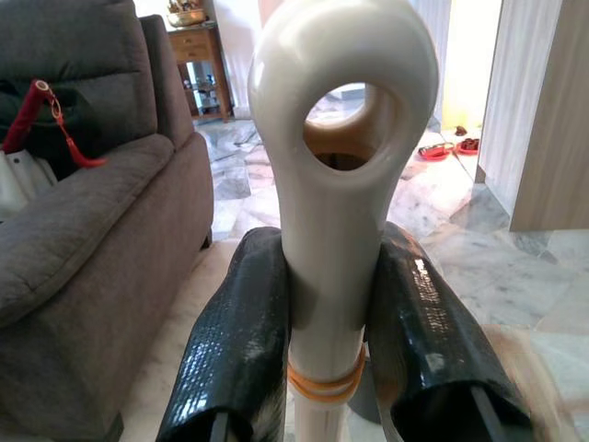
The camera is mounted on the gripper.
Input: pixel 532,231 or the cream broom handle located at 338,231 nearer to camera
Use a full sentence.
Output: Between pixel 532,231 and the cream broom handle located at 338,231, the one more in the foreground is the cream broom handle located at 338,231.
